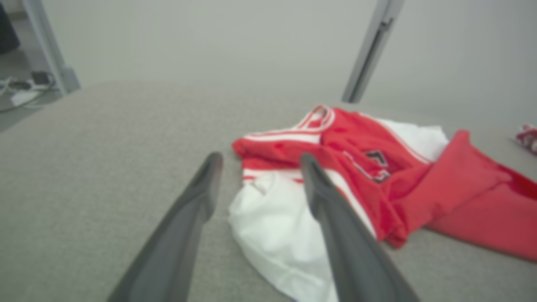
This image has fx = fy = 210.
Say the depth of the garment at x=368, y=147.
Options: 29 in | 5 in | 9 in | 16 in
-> 9 in
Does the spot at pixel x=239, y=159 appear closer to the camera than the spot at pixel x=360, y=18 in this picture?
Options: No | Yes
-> Yes
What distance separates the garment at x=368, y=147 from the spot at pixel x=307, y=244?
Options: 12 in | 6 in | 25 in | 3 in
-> 6 in
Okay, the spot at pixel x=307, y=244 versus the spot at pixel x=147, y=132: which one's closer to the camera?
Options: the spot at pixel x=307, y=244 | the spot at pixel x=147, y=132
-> the spot at pixel x=307, y=244
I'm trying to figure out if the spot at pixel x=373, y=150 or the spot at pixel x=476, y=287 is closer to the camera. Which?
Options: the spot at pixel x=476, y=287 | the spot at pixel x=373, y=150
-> the spot at pixel x=476, y=287
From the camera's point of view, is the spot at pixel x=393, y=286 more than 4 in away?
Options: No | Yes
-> No
